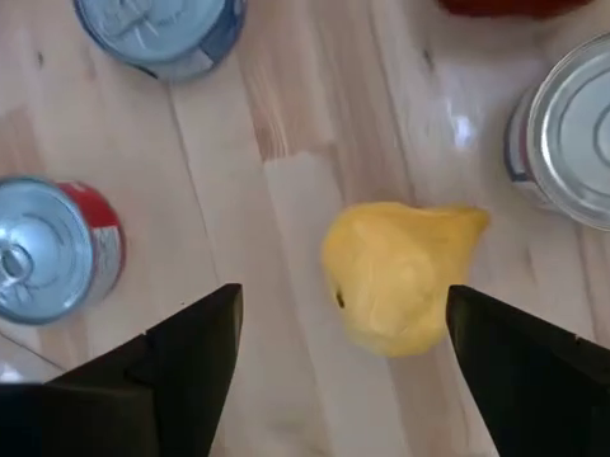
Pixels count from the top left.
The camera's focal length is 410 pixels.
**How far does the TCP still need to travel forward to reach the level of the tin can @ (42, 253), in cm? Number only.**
11.5

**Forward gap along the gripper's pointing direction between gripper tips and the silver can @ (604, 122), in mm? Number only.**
87

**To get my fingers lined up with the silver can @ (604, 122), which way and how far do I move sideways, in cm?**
11.8 right

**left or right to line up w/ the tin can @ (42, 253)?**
left

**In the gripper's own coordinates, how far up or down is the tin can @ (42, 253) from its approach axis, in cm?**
3.7 down

